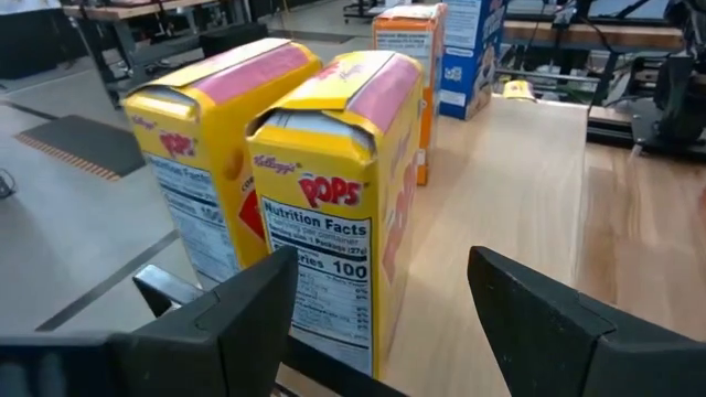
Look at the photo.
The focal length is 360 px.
The sideways direction that takes the gripper away from the small blue cardboard cereal box at (467, 49) is left.
To place the small blue cardboard cereal box at (467, 49) at the yellow box at (334, 138), the robot would have to move it horizontally to the left in the image.
The small blue cardboard cereal box at (467, 49) is the target; the vertical direction the yellow box at (334, 138) needs to travel in the image is up.
With the small blue cardboard cereal box at (467, 49) as reference, camera depth of the yellow box at (334, 138): closer.
